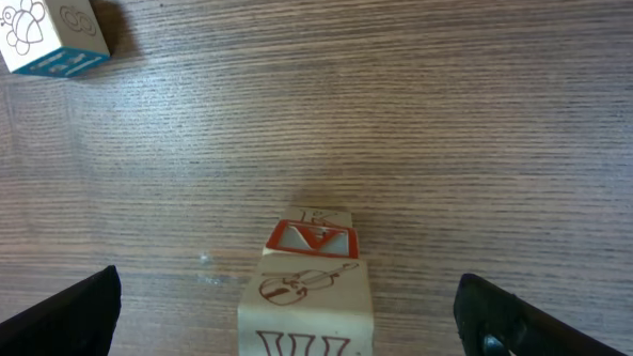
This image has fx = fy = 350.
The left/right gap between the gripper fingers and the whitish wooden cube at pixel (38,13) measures 10.1 cm to the left.
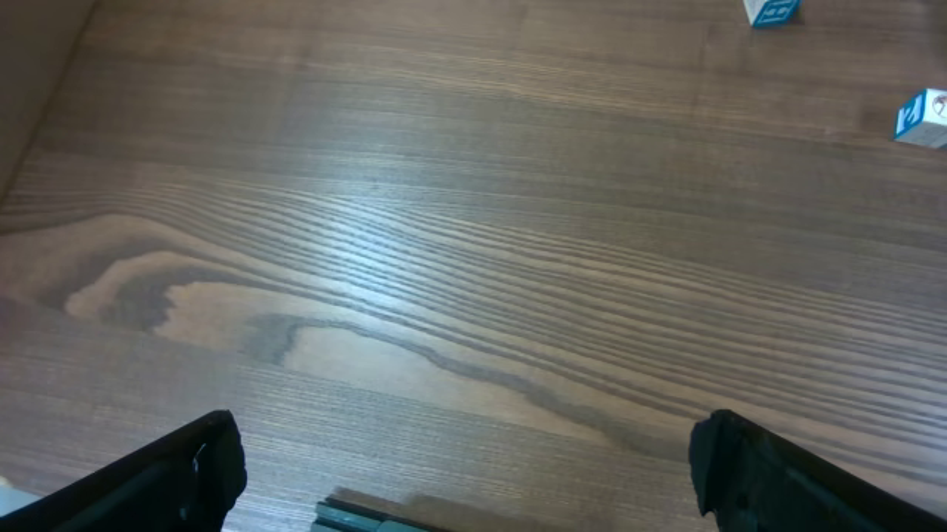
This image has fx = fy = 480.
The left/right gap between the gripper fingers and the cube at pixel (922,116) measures 32.8 cm to the right.
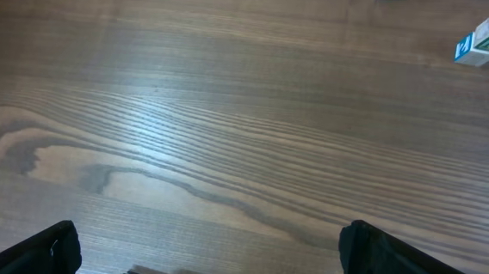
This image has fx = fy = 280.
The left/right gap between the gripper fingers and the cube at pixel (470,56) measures 32.9 cm to the right.
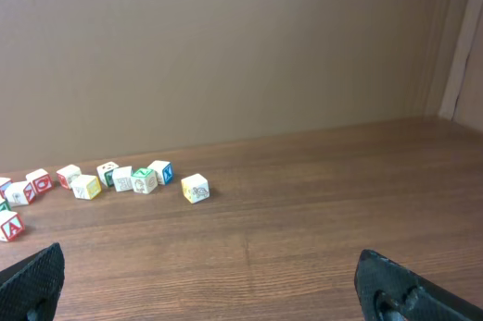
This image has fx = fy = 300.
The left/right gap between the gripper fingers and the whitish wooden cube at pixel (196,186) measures 2.3 cm to the left.
